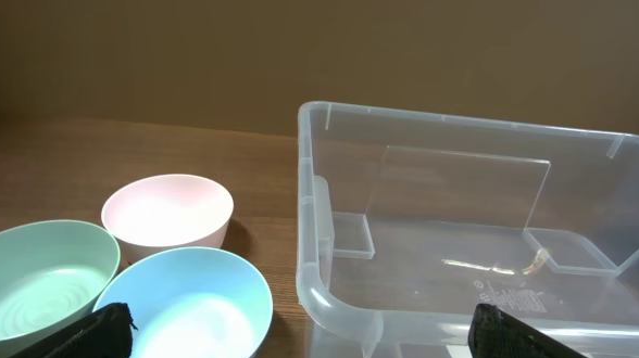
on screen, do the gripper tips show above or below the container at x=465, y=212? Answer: In the image, the gripper tips are below the container at x=465, y=212.
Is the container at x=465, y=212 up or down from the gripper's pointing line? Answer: In the gripper frame, pointing straight at the container at x=465, y=212 requires the gripper to move down.
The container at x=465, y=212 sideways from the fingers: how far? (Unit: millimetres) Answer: 197 mm to the right or so.
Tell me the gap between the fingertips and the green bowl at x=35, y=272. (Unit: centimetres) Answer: Estimated at 30.7 cm.
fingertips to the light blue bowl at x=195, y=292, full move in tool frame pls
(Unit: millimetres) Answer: Go 91 mm to the left, 132 mm down and 161 mm forward.
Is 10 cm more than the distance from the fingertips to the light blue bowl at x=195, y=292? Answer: No.
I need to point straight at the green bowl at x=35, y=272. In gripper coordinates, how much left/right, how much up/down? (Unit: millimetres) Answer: The in-plane displacement from the gripper axis to the green bowl at x=35, y=272 amounts to 229 mm to the left and 118 mm down.
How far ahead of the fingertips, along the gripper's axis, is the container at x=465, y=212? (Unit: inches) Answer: About 12.0 in.
